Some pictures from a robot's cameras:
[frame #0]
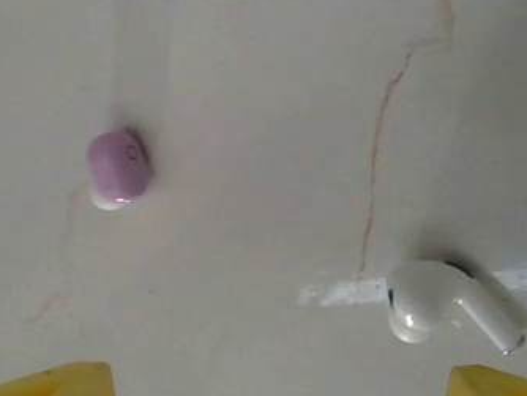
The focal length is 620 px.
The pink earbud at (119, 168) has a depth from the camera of 17.6 cm.
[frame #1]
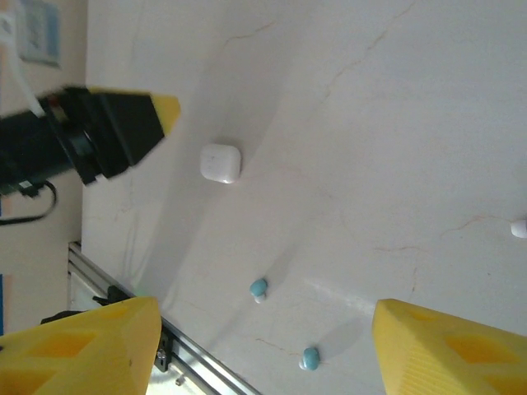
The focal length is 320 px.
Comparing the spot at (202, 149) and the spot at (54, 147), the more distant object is the spot at (202, 149).
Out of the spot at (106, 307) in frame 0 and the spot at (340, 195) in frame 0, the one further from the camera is the spot at (106, 307) in frame 0.
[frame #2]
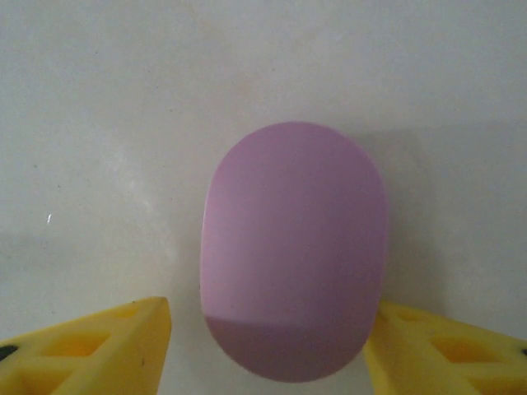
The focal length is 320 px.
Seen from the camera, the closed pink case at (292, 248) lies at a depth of 6.9 cm.
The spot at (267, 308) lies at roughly 7.1 cm from the camera.
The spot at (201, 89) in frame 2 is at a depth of 9.5 cm.
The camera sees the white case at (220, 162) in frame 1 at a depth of 37.8 cm.
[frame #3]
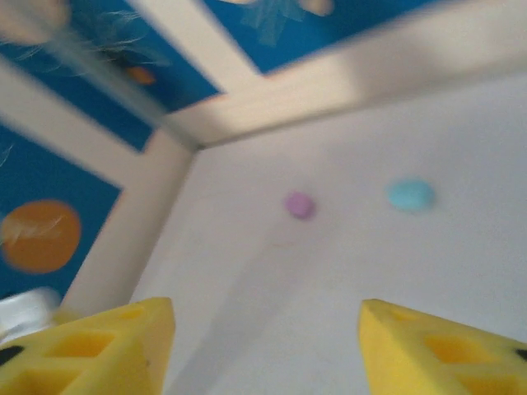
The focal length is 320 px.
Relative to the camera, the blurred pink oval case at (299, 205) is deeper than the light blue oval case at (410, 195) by 12.6 cm.
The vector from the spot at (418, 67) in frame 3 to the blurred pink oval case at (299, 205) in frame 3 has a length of 30.8 cm.
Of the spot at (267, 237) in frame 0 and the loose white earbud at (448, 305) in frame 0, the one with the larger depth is the spot at (267, 237) in frame 0.
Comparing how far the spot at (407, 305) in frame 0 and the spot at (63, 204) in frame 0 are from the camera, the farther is the spot at (63, 204) in frame 0.
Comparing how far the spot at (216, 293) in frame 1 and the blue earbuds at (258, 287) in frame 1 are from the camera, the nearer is the blue earbuds at (258, 287) in frame 1.
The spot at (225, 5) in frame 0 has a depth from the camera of 14.9 cm.
